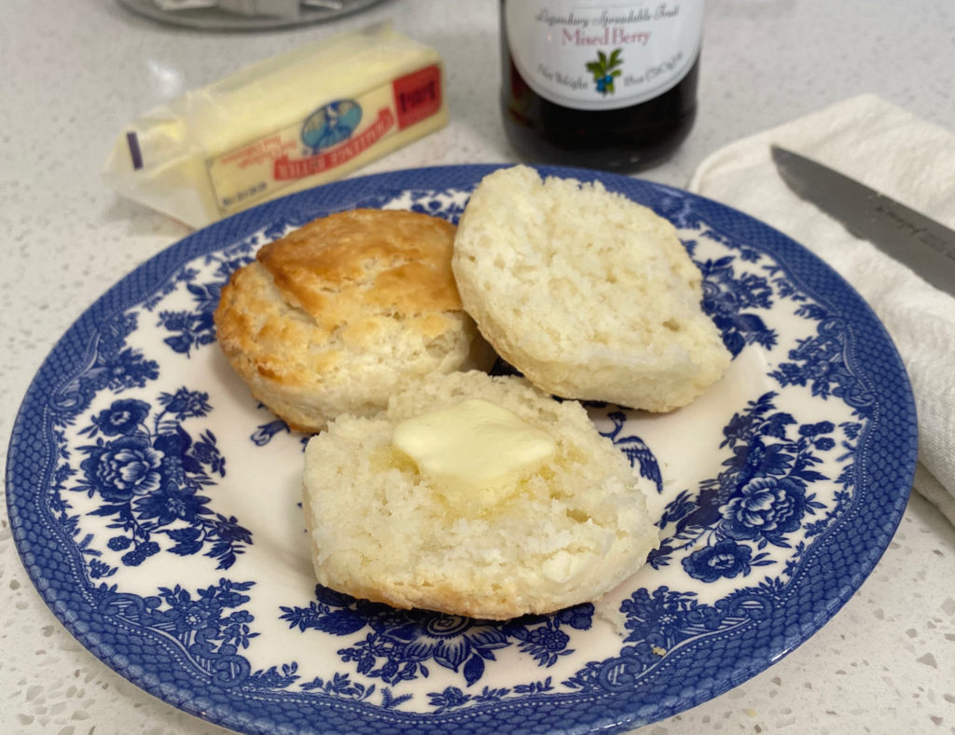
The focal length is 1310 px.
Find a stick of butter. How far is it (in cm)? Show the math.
Position in the image: (282, 124)
Edge pixels: (110, 185), (442, 70)
Apparent size = √((442 − 110)² + (185 − 70)²) = 351 px
Real size ≈ 12.5 cm
Distance = focal length × real size ÷ apparent size = 1310 × 12.5 ÷ 351 = 46.7 cm
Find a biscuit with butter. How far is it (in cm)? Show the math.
Position in the image: (475, 502)
Edge pixels: (303, 491), (646, 514)
Apparent size = √((646 − 303)² + (514 − 491)²) = 344 px
Real size ≈ 8.4 cm
Distance = focal length × real size ÷ apparent size = 1310 × 8.4 ÷ 344 = 32.0 cm
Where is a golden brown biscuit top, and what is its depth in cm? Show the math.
Position in the image: (366, 264)
Edge pixels: (265, 267), (449, 262)
Apparent size = √((449 − 265)² + (267 − 262)²) = 184 px
Real size ≈ 5.3 cm
Distance = focal length × real size ÷ apparent size = 1310 × 5.3 ÷ 184 = 37.7 cm
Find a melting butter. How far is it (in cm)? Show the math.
Position in the image: (474, 450)
Edge pixels: (392, 438), (548, 457)
Apparent size = √((548 − 392)² + (457 − 438)²) = 157 px
Real size ≈ 3.9 cm
Distance = focal length × real size ÷ apparent size = 1310 × 3.9 ÷ 157 = 32.5 cm
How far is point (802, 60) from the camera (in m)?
0.581
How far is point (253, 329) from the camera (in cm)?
36.9
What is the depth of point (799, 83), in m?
0.561
